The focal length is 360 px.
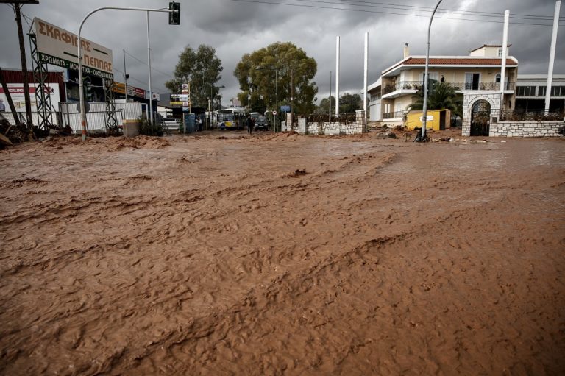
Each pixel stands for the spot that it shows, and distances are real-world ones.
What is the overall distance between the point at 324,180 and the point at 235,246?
397 cm

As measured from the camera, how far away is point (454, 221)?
4.62 metres

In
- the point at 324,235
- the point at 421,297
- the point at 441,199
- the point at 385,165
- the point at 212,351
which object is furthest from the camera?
the point at 385,165

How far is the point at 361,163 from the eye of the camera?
32.7ft

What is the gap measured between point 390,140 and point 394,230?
59.1ft

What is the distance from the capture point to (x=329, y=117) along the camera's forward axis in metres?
30.6

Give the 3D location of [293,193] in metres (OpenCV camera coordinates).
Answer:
(0.18, 0.10, 6.16)

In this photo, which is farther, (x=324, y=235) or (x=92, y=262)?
(x=324, y=235)

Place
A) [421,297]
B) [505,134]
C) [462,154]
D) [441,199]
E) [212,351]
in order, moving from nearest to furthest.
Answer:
1. [212,351]
2. [421,297]
3. [441,199]
4. [462,154]
5. [505,134]

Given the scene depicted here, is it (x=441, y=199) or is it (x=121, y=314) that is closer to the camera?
(x=121, y=314)

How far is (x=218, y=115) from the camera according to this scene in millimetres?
52531

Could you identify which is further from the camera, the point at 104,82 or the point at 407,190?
the point at 104,82

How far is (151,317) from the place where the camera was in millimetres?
2506

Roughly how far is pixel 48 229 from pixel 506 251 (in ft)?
16.6

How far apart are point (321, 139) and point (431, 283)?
20300 millimetres

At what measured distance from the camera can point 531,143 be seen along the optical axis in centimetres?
1814

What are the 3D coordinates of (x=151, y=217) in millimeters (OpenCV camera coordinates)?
(-1706, 384, 4707)

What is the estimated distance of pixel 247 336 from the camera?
7.72 feet

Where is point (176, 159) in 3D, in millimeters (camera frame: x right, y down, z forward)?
(-3195, -862, 10828)

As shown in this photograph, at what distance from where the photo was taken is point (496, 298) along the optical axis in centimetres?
281

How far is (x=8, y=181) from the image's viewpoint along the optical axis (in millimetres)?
7117

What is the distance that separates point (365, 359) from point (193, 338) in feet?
3.54

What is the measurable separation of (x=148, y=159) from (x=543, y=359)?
34.8ft
